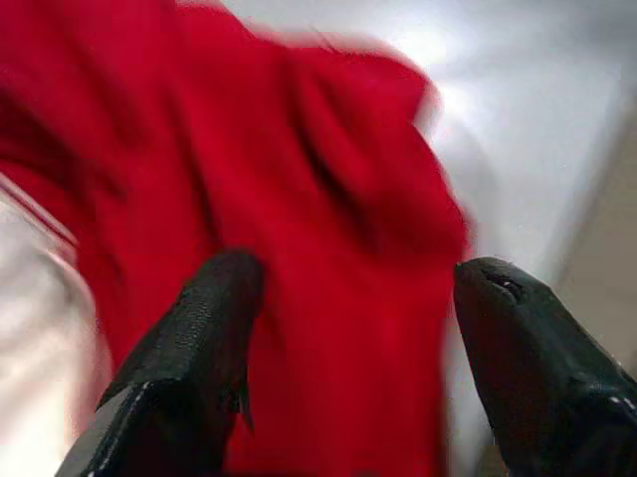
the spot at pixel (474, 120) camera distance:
165 millimeters.
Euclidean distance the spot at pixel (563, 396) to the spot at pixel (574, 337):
11 millimeters.
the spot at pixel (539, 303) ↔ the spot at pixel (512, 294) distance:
5 millimeters.
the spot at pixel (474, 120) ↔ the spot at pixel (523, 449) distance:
133 millimeters.
